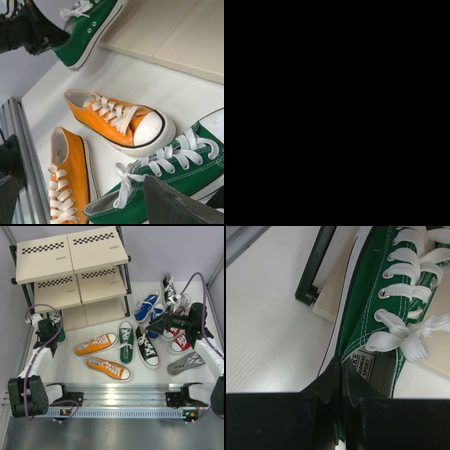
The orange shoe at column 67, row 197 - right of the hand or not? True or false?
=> False.
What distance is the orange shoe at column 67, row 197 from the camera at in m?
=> 0.414
